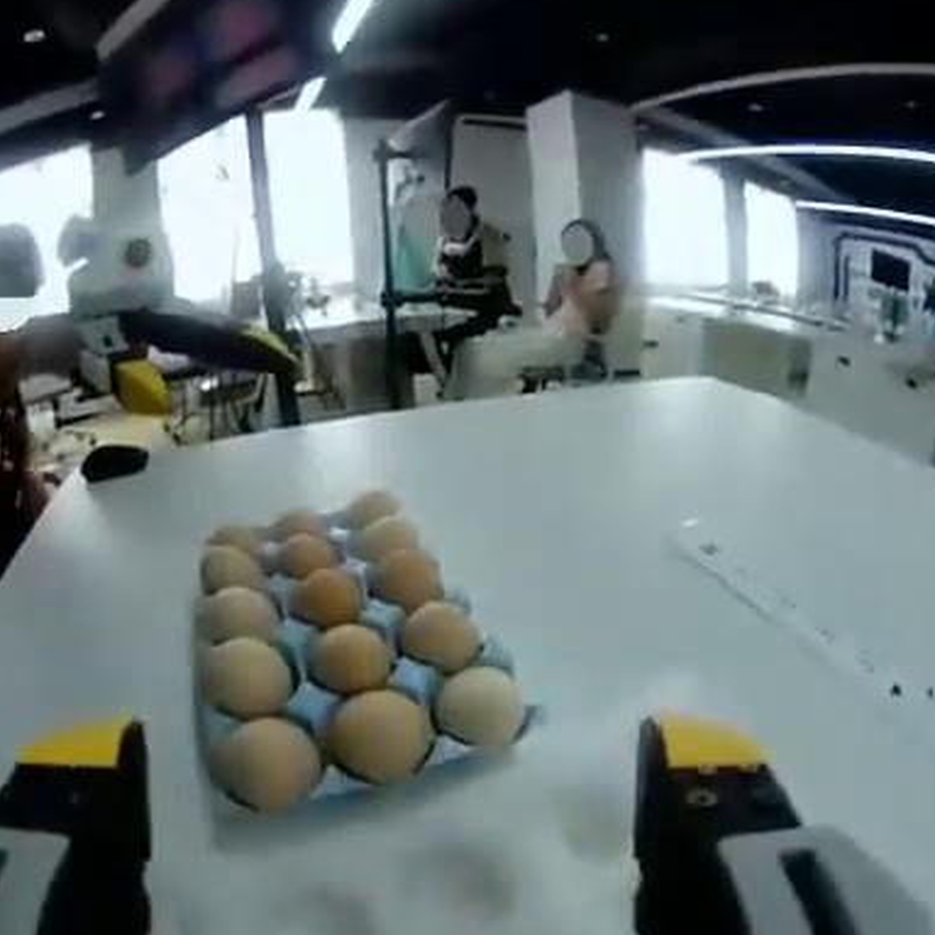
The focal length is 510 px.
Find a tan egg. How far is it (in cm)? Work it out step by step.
Location: (350, 660)
Endpoints: (314, 666), (388, 651)
Apparent size = √((388 - 314)² + (666 - 651)²) = 76 px
True size ≈ 3.5 cm
Distance from the camera = focal length · true size / apparent size = 510 · 3.5 / 76 = 23.5 cm
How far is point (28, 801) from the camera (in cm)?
6.0
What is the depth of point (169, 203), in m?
3.45
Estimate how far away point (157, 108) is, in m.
0.67
